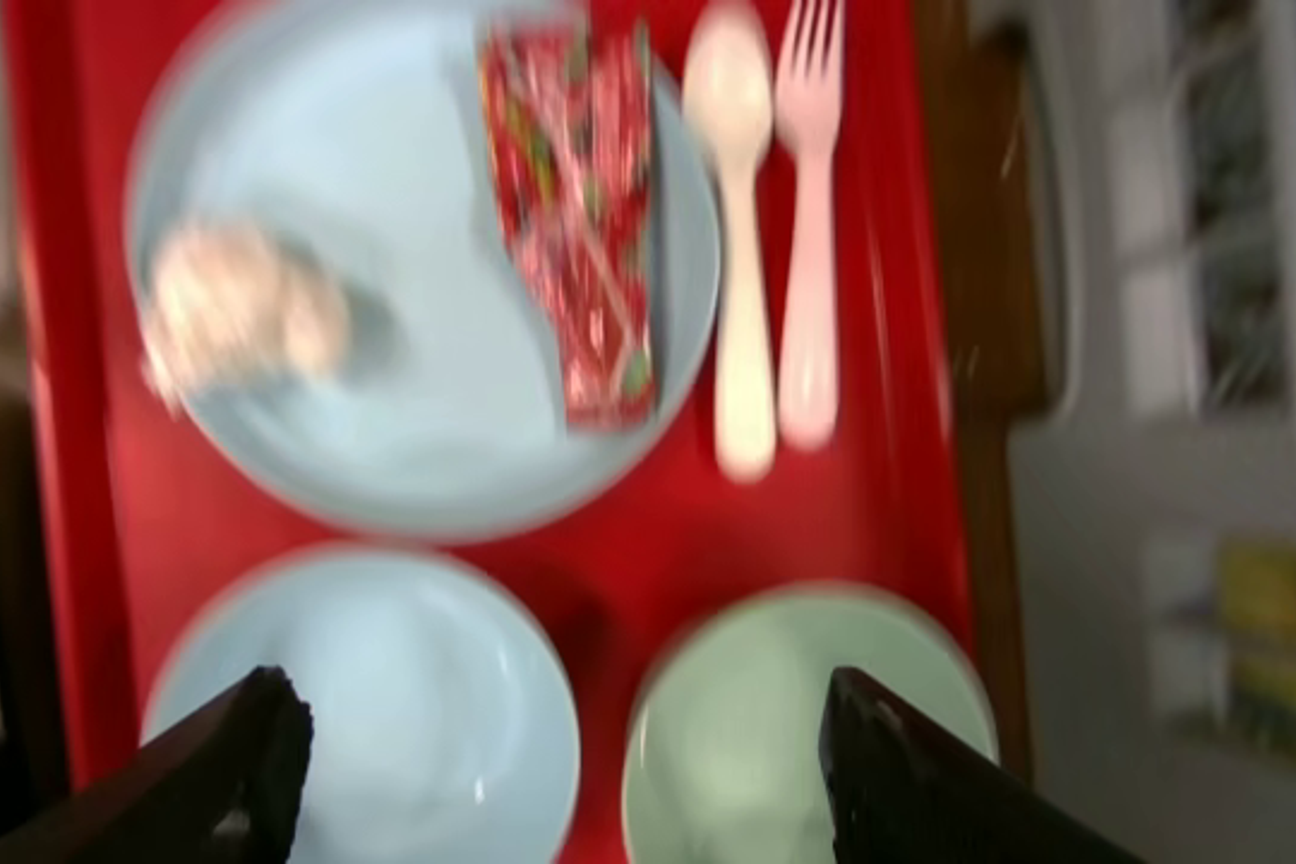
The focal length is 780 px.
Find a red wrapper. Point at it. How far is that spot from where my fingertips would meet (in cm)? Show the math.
Where the fingertips would meet: pixel (557, 710), depth ≈ 9.5 cm
Red wrapper: pixel (560, 80), depth ≈ 25.4 cm
Ahead = object depth − fingertip depth = 25.4 − 9.5 = 15.9 cm
Right of the fingertips ≈ -0.1 cm
Down from the fingertips ≈ -15.0 cm
Total distance = √(ahead² + right² + down²) = √(15.9² + (-0.1)² + (-15.0)²) = 21.9 cm
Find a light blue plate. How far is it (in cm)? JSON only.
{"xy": [315, 123], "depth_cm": 25.9}
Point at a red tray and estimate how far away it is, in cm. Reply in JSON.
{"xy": [166, 526], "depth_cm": 25.2}
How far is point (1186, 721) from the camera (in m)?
0.235
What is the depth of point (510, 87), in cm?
25.5
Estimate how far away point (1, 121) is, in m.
0.243
